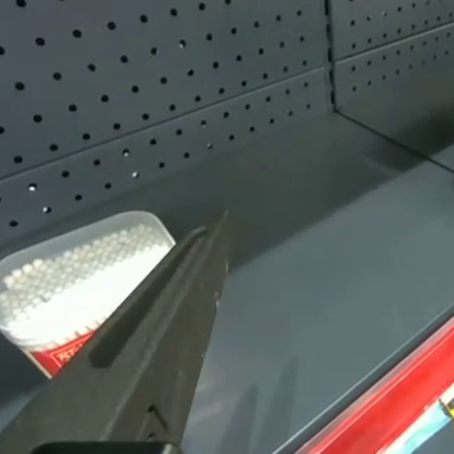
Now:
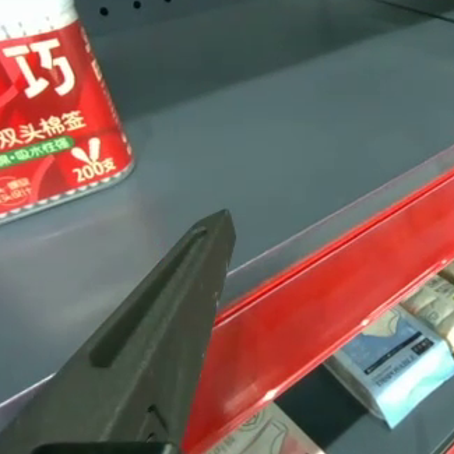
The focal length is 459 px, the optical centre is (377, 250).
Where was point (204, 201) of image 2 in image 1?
[258, 374]
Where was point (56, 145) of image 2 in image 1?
hidden
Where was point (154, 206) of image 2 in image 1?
[223, 377]
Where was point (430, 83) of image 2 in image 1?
[419, 246]
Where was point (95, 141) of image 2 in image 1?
hidden
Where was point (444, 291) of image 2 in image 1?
hidden
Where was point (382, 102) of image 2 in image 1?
[382, 269]
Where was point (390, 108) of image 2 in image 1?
[388, 276]
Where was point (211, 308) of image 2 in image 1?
on the gripper
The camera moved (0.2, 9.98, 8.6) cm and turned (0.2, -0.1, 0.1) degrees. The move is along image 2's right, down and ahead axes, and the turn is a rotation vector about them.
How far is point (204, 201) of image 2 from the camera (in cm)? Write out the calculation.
In image 1: (258, 374)
Lens distortion: small
Without the rotation = (258, 374) rotated by (-0.2, 0.1, -0.1) degrees = (259, 376)
Disparity in y = 376 − 201 = 175 px
Pixels from centre = 376 − 250 = 126 px
Depth = (focal length × move down − pixels from centre × move ahead) / disparity = (459 × 9.98 − 126 × 8.6) / 175 = (4580.82 − 1083.6) / 175 = 3497.22 / 175 = 20.0 cm
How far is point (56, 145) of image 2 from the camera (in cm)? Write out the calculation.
In image 1: hidden, so can't triangulate
Estimated depth ≈ 18.5 cm
